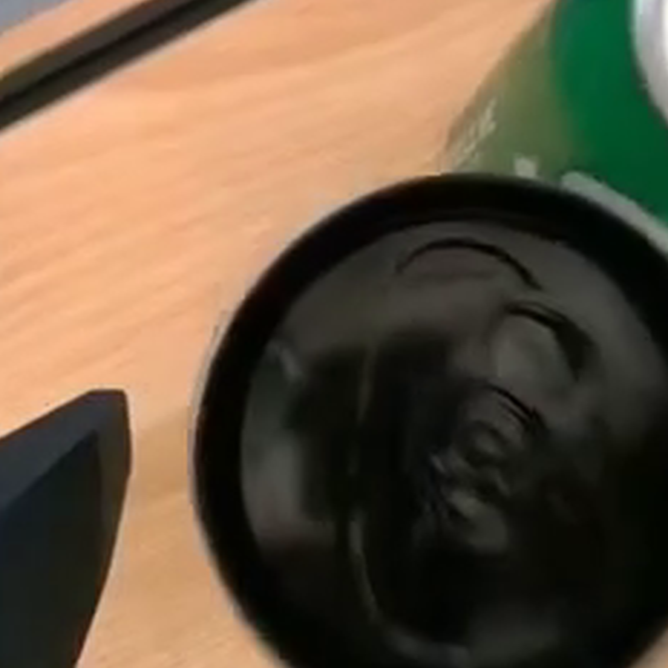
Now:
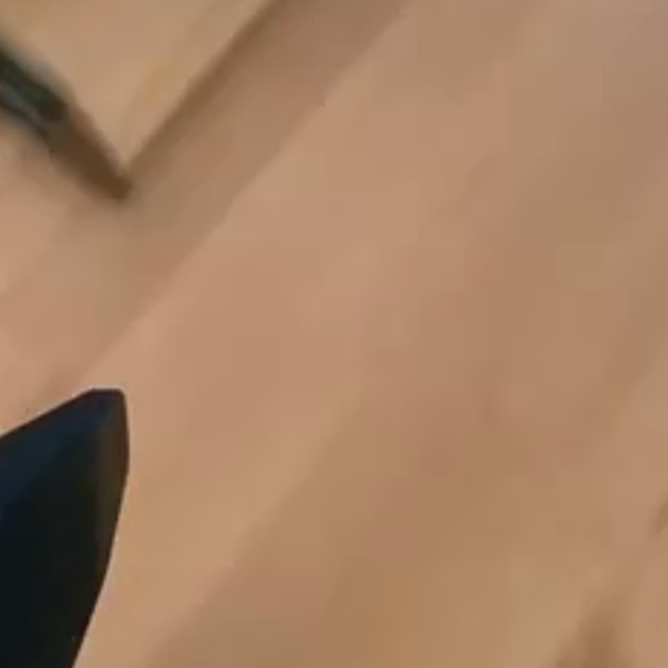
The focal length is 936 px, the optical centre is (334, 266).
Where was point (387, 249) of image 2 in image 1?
out of view
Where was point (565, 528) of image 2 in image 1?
out of view
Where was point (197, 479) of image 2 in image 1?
out of view
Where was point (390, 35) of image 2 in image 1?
out of view
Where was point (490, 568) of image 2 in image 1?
out of view
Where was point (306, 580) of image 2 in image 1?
out of view
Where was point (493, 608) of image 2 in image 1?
out of view
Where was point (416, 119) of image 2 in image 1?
out of view
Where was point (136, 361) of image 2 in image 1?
out of view
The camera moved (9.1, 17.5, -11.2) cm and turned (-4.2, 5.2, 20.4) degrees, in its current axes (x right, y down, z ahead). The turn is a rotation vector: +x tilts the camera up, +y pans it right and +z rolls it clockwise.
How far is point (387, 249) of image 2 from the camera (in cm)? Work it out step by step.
In image 1: out of view, so can't triangulate
Estimated depth ≈ 41.1 cm
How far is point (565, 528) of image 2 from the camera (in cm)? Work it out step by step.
In image 1: out of view, so can't triangulate
Estimated depth ≈ 41.5 cm
